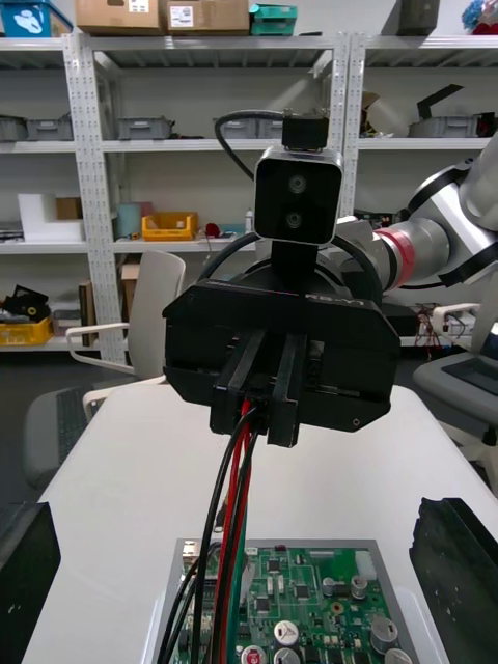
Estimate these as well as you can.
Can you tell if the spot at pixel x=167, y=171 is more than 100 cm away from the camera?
yes

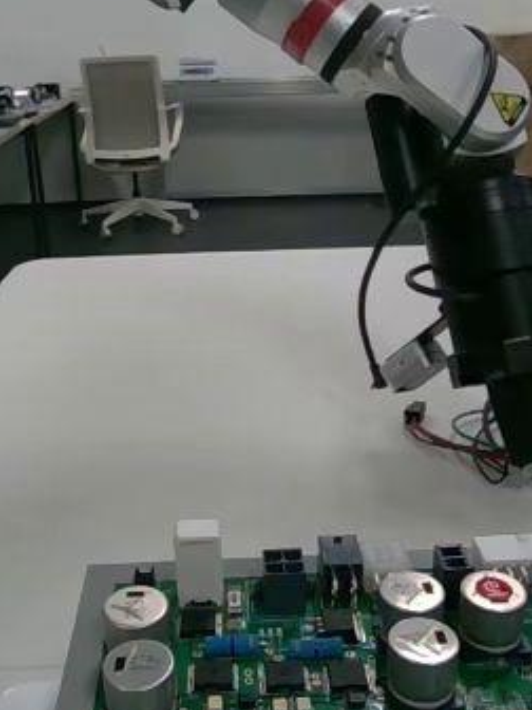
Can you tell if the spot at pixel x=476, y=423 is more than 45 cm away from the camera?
yes

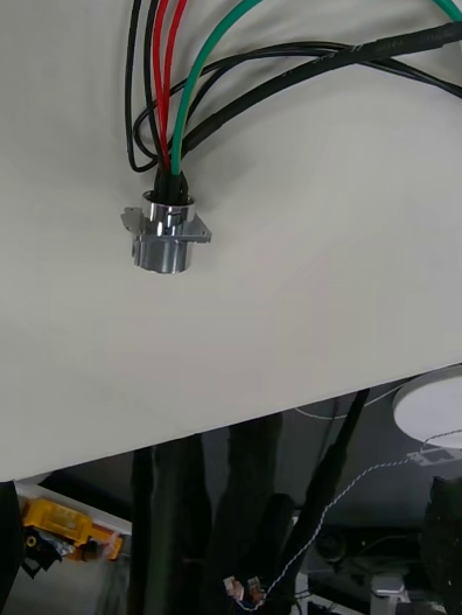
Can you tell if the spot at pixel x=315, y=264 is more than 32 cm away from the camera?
no

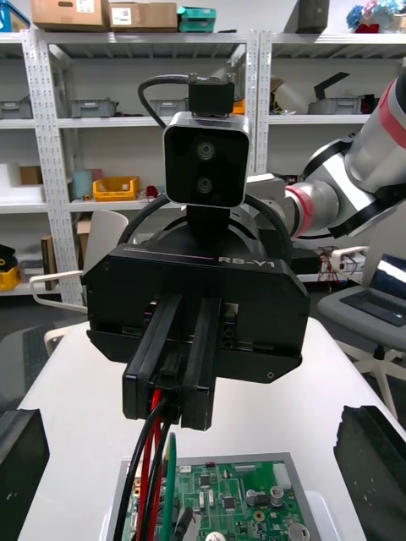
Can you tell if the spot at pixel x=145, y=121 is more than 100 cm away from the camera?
yes

